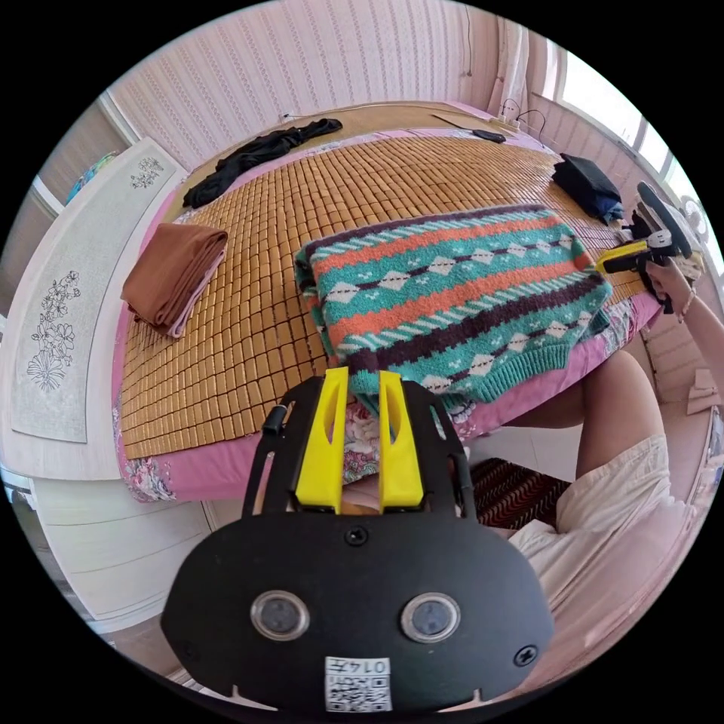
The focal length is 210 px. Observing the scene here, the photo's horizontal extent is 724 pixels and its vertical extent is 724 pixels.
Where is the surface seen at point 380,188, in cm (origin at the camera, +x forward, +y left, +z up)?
(41.6, -4.2, 45.0)

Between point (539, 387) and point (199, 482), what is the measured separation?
64.1 centimetres

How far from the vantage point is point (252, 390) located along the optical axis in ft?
1.046

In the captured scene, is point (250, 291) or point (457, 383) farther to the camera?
point (250, 291)

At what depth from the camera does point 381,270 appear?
0.918 ft

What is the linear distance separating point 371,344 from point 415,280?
0.374 ft

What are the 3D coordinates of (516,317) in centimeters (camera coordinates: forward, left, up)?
(26.2, -22.8, 7.6)

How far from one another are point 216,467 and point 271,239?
1.582 feet

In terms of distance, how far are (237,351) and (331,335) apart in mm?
203

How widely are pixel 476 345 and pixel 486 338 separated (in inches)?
0.76

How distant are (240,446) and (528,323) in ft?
1.638

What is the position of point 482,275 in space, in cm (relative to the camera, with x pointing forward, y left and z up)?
(26.8, -17.6, 13.7)

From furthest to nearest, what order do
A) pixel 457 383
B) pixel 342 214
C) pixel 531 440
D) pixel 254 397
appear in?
1. pixel 531 440
2. pixel 342 214
3. pixel 254 397
4. pixel 457 383

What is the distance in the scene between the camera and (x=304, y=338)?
330 millimetres

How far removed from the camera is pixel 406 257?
0.279 m

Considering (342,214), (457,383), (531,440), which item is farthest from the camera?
(531,440)

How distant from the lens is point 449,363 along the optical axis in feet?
0.852

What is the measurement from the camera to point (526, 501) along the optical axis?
327 millimetres

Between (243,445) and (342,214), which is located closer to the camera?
(243,445)

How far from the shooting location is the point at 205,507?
0.774m

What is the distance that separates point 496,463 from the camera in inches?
24.37

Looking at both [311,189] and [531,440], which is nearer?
[311,189]

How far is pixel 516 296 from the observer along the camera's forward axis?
26.0 centimetres
